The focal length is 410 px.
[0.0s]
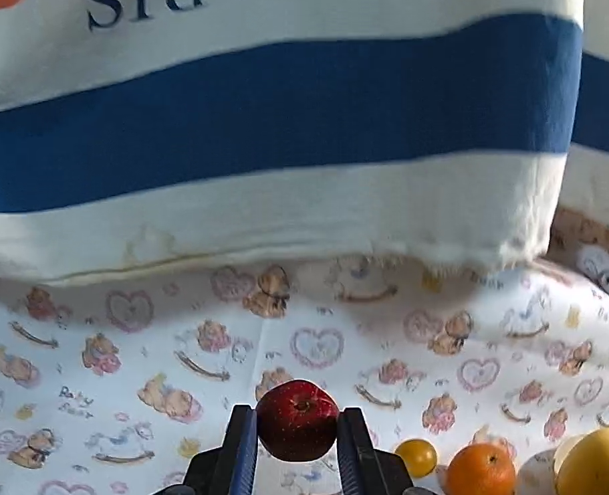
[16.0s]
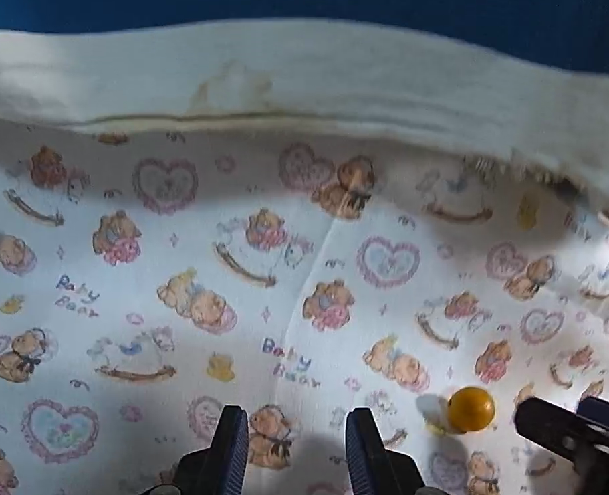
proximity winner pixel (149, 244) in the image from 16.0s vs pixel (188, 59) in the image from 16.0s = pixel (188, 59) in the image from 16.0s
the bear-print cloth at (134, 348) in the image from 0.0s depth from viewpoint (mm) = 267
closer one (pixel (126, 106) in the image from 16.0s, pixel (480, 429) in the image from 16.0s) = pixel (126, 106) in the image from 16.0s
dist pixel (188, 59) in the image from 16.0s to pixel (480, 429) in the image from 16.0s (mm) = 248
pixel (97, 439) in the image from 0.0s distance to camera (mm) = 224
